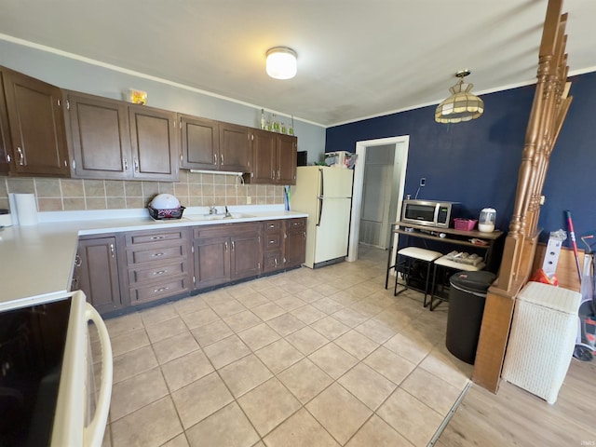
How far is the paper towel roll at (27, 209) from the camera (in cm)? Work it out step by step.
Edge pixels: (24, 193), (28, 225)
Physical size ≈ 28.8 cm
Size in the image = √((28 − 24)² + (225 − 193)²) = 32 px
Focal length ≈ 240 px
Distance from the camera = focal length × physical size / size in the image = 240 × 28.8 / 32 = 216.0 cm
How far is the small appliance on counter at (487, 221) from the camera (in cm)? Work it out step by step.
Edge pixels: (487, 207), (487, 233)
Physical size ≈ 27.3 cm
Size in the image = 233 − 207 = 26 px
Distance from the camera = focal length × physical size / size in the image = 240 × 27.3 / 26 = 252.0 cm
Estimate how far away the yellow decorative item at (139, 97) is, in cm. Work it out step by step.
Edge pixels: (128, 97), (147, 97)
Physical size ≈ 19.7 cm
Size in the image = 147 − 128 = 19 px
Distance from the camera = focal length × physical size / size in the image = 240 × 19.7 / 19 = 248.8 cm
